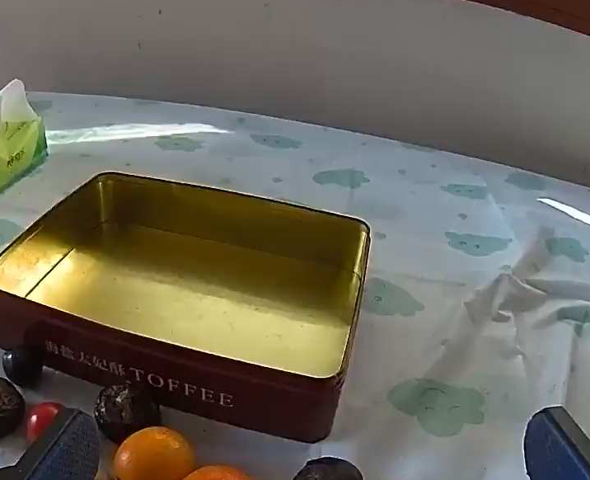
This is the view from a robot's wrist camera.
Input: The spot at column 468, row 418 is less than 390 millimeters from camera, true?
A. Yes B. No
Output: A
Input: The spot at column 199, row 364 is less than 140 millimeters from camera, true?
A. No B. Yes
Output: A
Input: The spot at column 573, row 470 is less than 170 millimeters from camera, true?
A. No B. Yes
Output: B
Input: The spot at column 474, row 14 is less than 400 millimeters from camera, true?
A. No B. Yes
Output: A
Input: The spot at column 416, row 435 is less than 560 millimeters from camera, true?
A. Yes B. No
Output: A
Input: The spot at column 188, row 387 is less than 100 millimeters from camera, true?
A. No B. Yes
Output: A
